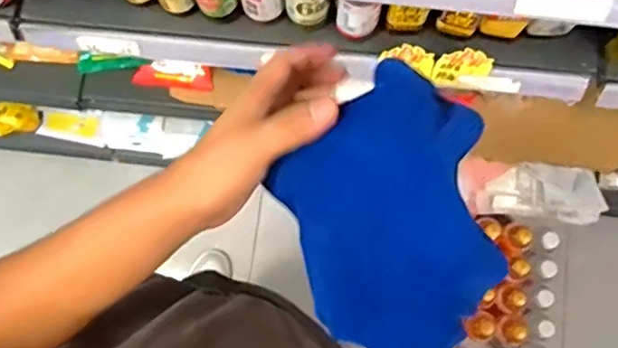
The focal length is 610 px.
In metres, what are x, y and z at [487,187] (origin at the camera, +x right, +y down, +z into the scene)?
(0.396, 0.030, 1.357)

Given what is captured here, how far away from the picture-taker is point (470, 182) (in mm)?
1330

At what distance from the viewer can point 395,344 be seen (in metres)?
0.370

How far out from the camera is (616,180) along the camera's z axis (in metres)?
1.375

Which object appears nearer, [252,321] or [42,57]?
[252,321]

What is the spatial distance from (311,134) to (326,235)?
0.073 meters

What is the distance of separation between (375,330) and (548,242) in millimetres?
1075

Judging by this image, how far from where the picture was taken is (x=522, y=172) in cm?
135.0

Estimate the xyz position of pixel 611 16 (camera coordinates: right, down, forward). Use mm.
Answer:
(322, -168, 649)

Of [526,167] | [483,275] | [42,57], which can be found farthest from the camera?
[526,167]

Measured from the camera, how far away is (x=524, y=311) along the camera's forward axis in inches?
53.61

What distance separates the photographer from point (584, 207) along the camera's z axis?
53.96 inches

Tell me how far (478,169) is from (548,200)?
187mm

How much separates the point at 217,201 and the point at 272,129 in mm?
63

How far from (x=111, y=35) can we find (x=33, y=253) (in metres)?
0.591

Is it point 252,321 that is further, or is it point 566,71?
point 566,71

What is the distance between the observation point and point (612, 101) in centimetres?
90.5

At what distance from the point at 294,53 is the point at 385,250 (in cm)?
15.7

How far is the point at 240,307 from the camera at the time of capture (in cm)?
51.1

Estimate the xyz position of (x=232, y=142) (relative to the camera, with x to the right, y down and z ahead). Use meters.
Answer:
(-0.048, -0.020, 0.377)

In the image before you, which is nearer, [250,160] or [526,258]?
[250,160]

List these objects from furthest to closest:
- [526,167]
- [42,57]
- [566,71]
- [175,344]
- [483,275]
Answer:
[526,167]
[42,57]
[566,71]
[175,344]
[483,275]

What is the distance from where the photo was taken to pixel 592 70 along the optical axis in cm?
89.4
